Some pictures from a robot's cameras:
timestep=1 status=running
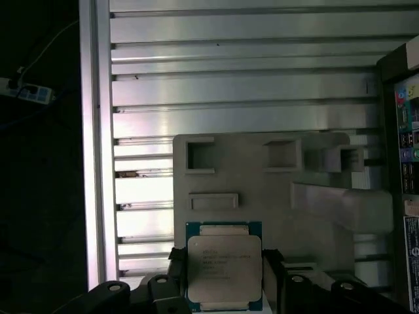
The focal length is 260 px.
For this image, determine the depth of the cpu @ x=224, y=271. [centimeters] 14.3 cm
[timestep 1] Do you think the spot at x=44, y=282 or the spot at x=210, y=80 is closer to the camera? the spot at x=210, y=80
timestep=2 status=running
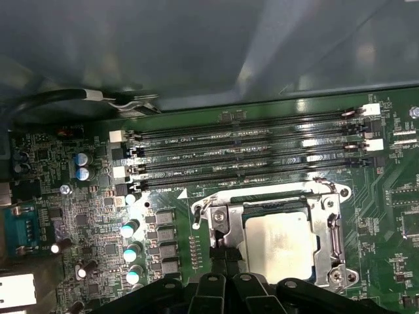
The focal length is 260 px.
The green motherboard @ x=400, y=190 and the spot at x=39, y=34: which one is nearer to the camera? the spot at x=39, y=34
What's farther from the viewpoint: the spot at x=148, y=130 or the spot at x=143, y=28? the spot at x=148, y=130
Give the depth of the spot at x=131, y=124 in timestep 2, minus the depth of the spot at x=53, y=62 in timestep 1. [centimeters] -97.6 cm
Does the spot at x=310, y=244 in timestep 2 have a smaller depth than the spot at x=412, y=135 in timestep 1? yes
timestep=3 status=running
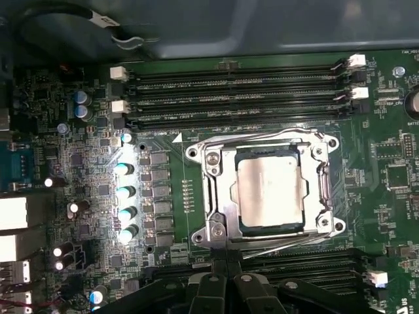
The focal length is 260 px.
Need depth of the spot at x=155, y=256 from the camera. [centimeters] 17.0 cm
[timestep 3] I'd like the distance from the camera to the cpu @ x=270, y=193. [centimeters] 16.6 cm
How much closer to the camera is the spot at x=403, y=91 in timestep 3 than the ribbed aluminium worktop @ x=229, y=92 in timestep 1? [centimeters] 14.1 cm
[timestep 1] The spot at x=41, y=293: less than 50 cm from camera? no
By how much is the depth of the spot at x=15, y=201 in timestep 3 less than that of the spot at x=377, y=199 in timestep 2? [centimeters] 3.2 cm
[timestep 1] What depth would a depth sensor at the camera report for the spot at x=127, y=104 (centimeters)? 31.8 cm
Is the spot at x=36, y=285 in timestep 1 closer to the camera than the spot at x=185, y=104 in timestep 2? no
